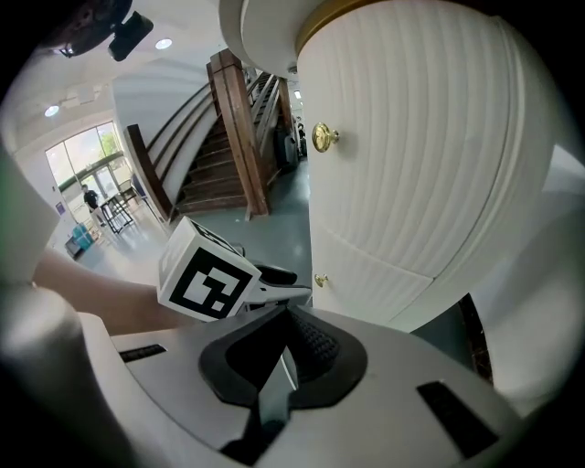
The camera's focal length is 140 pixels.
depth of the knob seen at (322, 138) ... 10.3 cm
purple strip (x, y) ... not in this picture
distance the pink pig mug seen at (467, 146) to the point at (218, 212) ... not in view
3D distance between the point at (233, 268) and the point at (369, 201) ... 13.3 cm
the point at (404, 192) distance from the wooden staircase seen at (229, 138) ... 105.2 cm
camera-to-point at (179, 216) distance ... 143.4 cm
